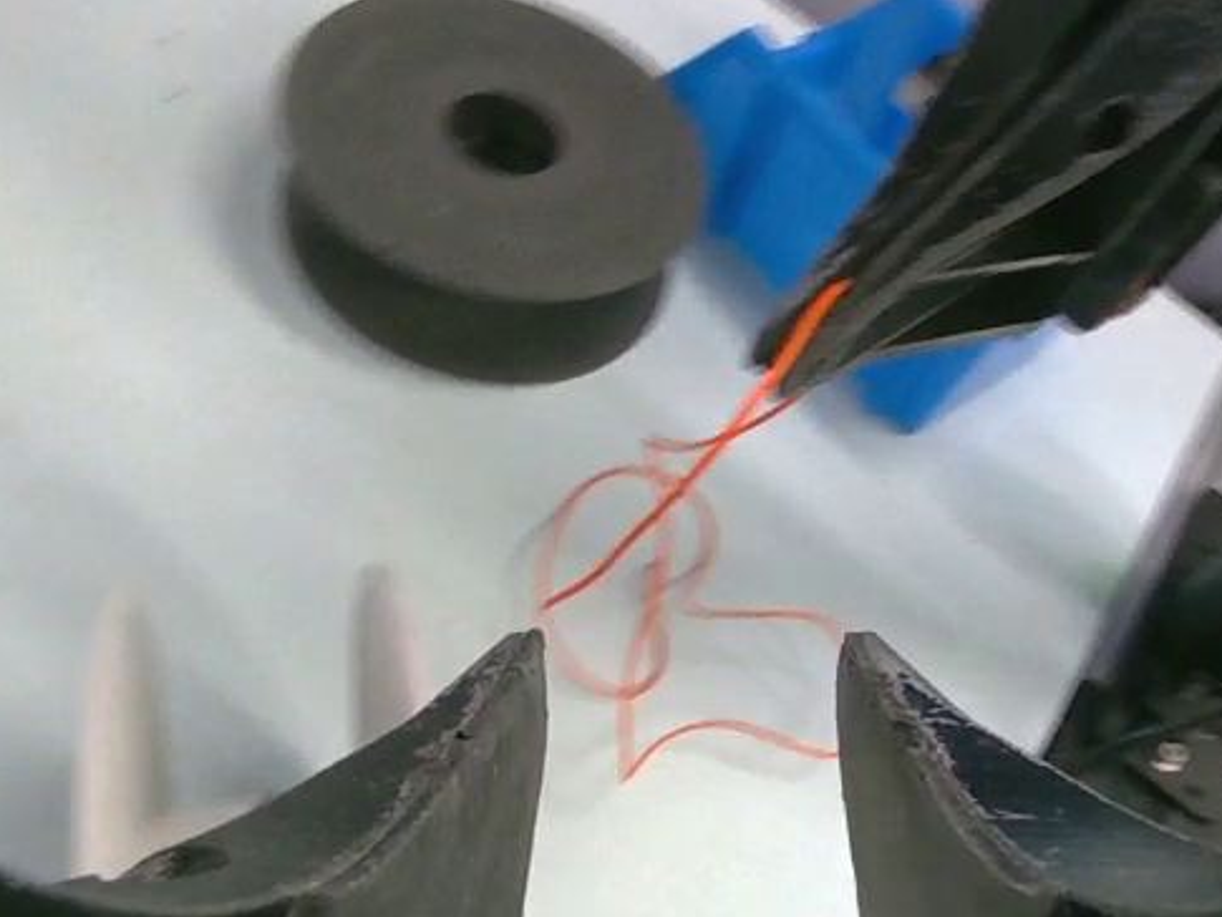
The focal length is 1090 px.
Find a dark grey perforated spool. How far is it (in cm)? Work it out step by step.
Position in the image: (497, 152)
Edges: (291, 185), (701, 185)
Size in pixels = 701 − 291 = 410 px
Real size ≈ 18.7 cm
Distance from the camera = focal length × real size / size in pixels = 1090 × 18.7 / 410 = 49.7 cm
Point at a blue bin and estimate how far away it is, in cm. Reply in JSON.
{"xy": [794, 109], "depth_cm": 52.3}
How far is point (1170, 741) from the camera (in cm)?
52.3
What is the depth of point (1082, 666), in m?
0.54
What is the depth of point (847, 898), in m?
0.44
